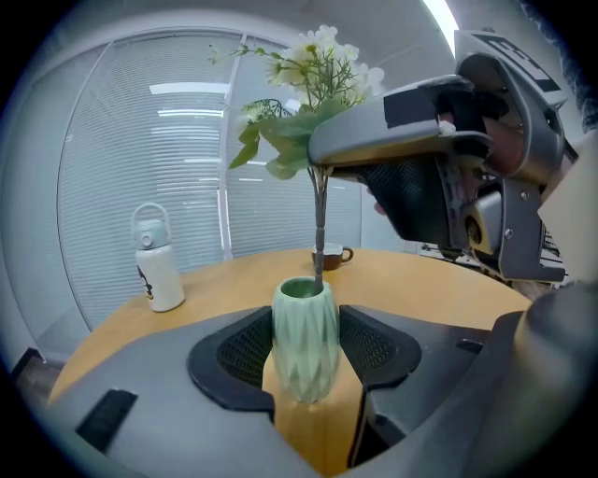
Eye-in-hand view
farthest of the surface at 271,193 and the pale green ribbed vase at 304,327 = the surface at 271,193
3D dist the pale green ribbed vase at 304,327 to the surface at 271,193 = 76.8 cm
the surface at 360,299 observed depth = 26.7 cm
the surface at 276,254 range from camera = 63.7 cm
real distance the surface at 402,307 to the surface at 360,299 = 8.5 cm
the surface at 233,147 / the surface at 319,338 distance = 83.9 cm
